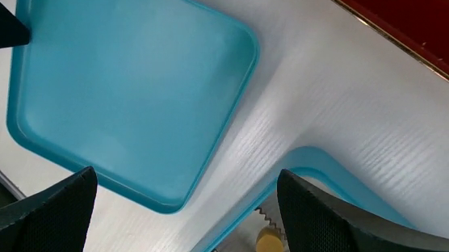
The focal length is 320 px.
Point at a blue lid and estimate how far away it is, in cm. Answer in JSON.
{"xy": [130, 77], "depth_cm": 27.1}
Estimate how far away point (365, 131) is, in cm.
22.6
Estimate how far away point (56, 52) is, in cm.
26.8
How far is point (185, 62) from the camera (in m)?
0.256
